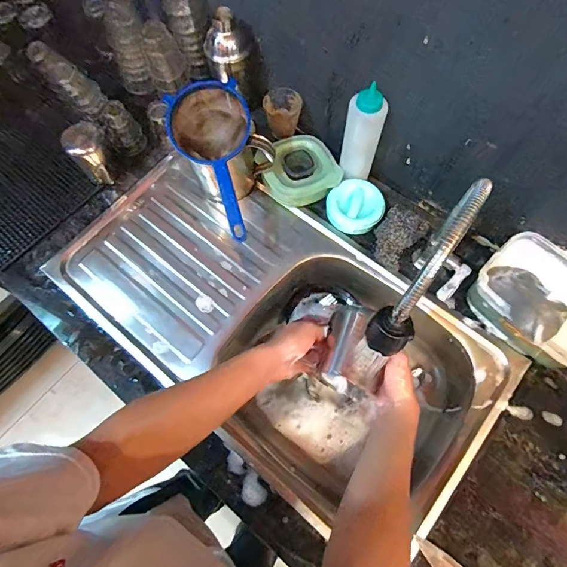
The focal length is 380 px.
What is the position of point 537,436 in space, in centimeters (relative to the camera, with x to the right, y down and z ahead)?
(38.1, 23.0, 57.6)

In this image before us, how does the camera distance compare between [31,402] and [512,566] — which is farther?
[31,402]

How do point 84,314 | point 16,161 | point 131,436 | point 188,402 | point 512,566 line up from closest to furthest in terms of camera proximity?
point 131,436 < point 188,402 < point 512,566 < point 84,314 < point 16,161

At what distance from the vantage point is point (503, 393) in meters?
0.591

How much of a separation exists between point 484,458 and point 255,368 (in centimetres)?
37.3

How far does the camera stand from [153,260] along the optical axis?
68.7 centimetres

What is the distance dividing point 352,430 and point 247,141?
54.0 centimetres

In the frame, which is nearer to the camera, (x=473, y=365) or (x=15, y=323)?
(x=473, y=365)

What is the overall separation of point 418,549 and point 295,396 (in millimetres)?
296

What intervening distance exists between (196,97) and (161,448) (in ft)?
1.759

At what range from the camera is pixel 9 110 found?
0.835 metres

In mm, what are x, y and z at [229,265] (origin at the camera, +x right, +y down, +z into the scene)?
(-96, -32, 689)

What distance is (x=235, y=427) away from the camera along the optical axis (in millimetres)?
707

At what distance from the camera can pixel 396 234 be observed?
0.655 m

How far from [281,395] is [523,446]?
391 mm

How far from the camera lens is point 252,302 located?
664mm

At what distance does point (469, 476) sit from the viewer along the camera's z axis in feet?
1.832

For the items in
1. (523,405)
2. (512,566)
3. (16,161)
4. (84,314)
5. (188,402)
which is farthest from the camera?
(16,161)

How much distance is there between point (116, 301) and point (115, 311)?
0.059ft

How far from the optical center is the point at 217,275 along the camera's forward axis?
0.681m

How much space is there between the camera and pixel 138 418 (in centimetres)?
42.0

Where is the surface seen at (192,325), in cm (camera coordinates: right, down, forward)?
(-15.5, 7.1, 65.7)

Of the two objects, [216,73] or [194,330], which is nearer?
[194,330]
